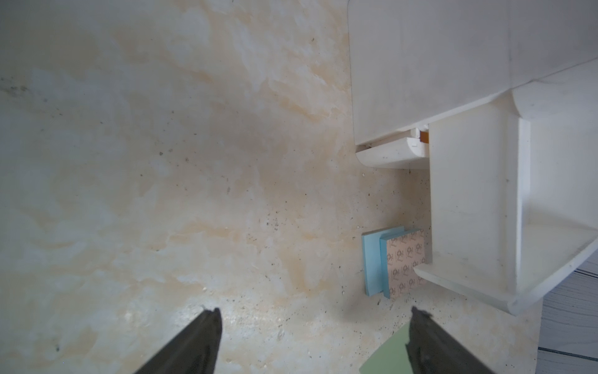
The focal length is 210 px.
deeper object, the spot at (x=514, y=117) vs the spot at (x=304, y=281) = spot at (x=304, y=281)
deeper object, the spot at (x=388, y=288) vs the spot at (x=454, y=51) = spot at (x=388, y=288)
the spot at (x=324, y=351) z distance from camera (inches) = 9.7
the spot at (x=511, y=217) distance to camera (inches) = 6.0
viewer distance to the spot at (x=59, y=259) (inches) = 5.8
